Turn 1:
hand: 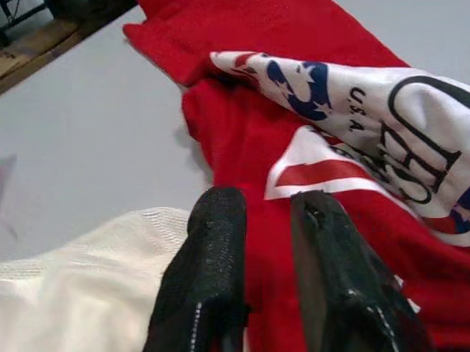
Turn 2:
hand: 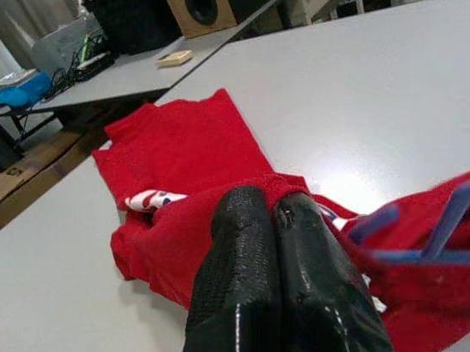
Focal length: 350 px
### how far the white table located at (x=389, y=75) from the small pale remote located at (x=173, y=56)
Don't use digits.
fifty-seven centimetres

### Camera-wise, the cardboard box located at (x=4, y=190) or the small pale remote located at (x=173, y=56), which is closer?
the small pale remote

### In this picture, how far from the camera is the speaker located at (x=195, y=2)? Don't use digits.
ninety-two centimetres

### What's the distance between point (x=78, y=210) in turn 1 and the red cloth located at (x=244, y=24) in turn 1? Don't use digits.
twenty-five centimetres

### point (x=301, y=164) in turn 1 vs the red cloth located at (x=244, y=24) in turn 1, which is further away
the red cloth located at (x=244, y=24) in turn 1

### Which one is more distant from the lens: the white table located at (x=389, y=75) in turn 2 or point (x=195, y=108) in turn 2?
point (x=195, y=108) in turn 2

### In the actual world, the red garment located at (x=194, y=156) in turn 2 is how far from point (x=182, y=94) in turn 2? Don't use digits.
twenty-nine centimetres

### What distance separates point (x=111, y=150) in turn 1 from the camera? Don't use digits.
thirty centimetres

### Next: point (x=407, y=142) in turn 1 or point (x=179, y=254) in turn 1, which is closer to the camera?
point (x=179, y=254) in turn 1

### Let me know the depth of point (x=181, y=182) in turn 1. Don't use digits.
twenty-five centimetres

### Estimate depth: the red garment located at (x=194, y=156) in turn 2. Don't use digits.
forty-two centimetres

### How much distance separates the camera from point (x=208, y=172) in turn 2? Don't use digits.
thirty-eight centimetres

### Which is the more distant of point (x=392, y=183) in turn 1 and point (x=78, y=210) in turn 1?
point (x=78, y=210) in turn 1

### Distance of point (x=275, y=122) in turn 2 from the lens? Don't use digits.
forty-three centimetres

